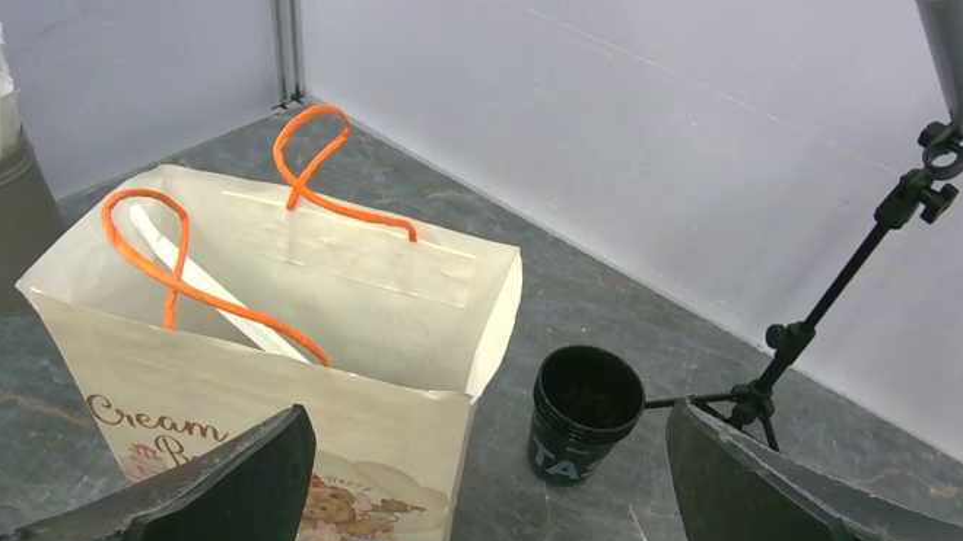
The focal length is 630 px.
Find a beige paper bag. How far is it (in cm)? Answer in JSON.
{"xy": [397, 304], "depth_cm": 40.1}
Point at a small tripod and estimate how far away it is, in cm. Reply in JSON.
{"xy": [750, 397], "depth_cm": 59.2}
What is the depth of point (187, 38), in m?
0.82
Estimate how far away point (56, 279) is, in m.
0.30
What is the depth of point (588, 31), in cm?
68.9
